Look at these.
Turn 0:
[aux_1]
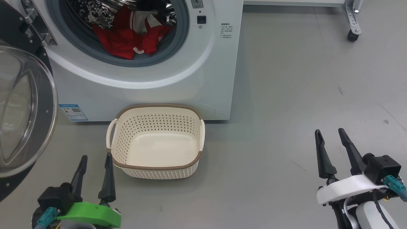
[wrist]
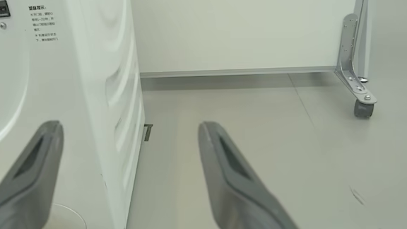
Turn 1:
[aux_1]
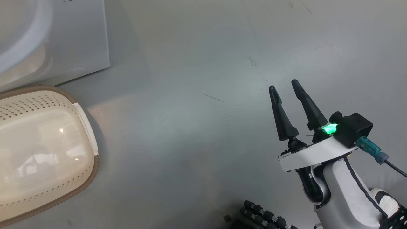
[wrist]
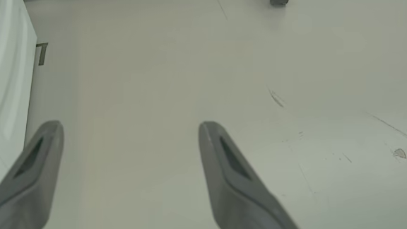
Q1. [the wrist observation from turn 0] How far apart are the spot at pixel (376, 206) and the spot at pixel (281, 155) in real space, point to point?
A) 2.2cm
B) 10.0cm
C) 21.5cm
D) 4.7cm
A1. C

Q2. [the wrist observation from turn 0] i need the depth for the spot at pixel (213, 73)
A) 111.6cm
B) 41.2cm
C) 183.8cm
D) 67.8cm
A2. A

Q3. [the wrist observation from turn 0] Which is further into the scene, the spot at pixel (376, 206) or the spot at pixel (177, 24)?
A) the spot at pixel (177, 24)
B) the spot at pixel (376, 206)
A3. A

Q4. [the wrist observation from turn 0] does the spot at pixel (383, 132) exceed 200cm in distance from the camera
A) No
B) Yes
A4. A

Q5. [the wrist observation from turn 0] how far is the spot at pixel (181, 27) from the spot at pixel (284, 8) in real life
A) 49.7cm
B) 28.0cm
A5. B

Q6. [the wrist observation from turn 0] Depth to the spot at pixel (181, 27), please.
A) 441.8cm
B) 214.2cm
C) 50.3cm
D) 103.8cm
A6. D

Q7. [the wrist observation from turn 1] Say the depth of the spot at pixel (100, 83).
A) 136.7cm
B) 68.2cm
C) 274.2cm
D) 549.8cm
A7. B

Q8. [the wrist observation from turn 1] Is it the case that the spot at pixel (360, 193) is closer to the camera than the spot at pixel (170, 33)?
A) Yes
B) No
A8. A

